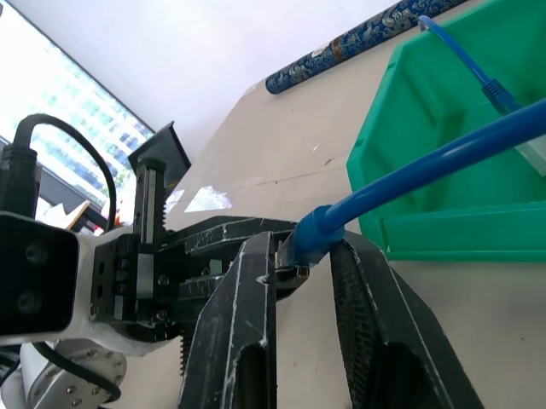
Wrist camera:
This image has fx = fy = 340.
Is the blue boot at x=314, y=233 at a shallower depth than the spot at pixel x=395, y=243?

Yes

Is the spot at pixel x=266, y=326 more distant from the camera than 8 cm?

No

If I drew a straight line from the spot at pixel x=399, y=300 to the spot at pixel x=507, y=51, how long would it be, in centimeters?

23.6 cm

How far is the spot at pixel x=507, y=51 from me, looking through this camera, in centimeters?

22.0 cm

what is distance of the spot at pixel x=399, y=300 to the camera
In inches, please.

2.6 in

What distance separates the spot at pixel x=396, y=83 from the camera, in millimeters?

232 mm

